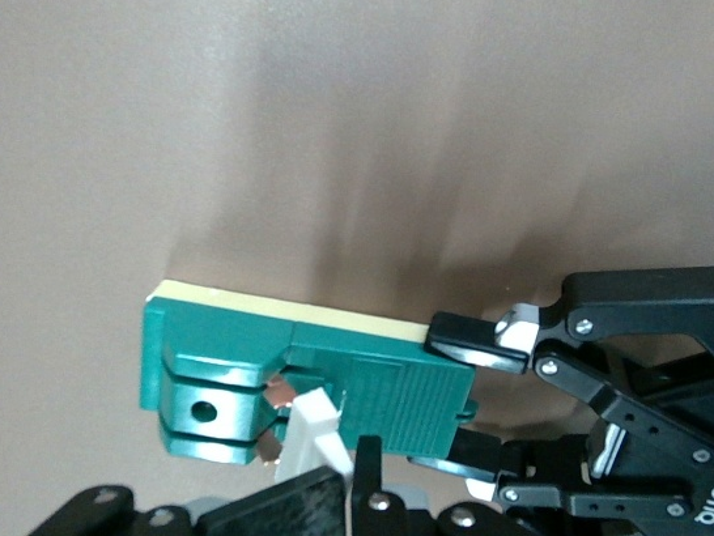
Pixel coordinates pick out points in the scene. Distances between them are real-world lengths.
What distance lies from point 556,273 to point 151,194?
0.507ft

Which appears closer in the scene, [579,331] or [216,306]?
[579,331]

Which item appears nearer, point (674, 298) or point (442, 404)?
point (674, 298)

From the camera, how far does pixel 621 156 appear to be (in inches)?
7.08

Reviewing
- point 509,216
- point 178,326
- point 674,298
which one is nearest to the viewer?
point 674,298

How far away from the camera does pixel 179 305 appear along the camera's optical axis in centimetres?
17.8

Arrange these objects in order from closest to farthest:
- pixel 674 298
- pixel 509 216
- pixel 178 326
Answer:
1. pixel 674 298
2. pixel 178 326
3. pixel 509 216

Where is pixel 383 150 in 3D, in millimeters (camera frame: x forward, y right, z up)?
(179, 10, 41)

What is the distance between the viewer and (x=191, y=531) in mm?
105

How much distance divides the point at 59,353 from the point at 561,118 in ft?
0.693

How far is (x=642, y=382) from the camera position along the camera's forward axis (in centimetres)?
16.4

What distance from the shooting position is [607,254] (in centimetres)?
19.2

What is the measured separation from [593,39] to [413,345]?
0.121m

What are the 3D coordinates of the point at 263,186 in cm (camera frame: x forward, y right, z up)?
(18.3, -3.3, 2.9)

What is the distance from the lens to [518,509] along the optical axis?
0.639 feet

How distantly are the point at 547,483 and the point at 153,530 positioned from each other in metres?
0.140

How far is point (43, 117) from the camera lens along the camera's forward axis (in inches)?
6.90

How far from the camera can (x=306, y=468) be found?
0.480 ft

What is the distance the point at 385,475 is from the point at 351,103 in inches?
6.34

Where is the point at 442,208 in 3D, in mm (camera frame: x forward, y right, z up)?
(186, 32, 22)

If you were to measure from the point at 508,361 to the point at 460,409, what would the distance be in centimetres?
2.8

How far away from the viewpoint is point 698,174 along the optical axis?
0.182 metres
